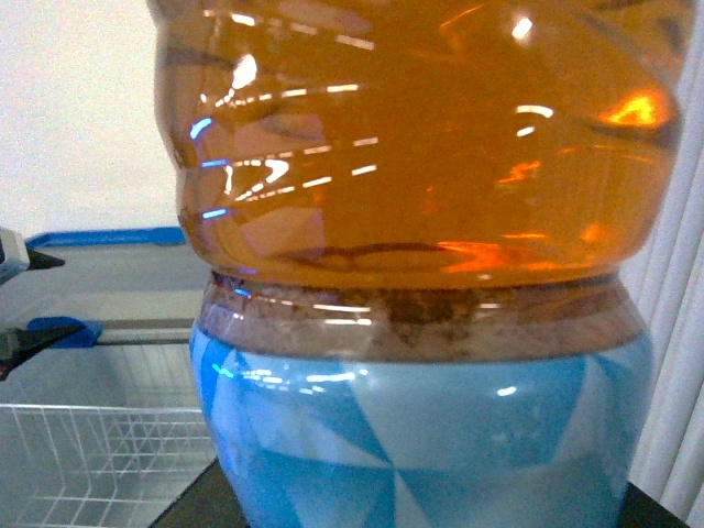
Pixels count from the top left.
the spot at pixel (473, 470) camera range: 7.1 centimetres
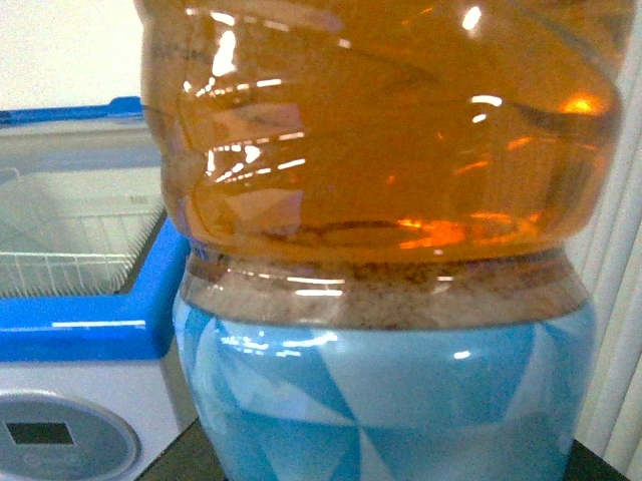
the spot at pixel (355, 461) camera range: 7.4 centimetres
